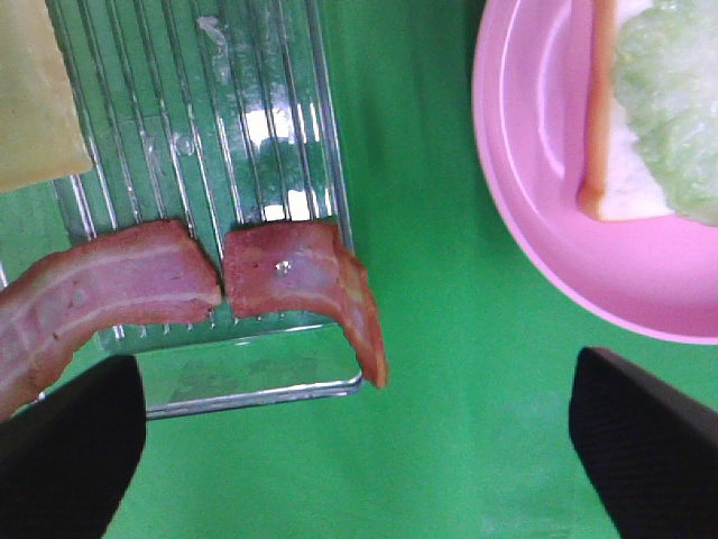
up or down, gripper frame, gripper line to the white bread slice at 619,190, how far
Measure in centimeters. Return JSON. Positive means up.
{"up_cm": 1.3}
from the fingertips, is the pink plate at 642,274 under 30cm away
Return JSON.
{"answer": true}
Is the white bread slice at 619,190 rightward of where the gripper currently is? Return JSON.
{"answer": true}
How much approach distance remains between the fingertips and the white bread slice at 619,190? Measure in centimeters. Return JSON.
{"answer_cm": 11.4}
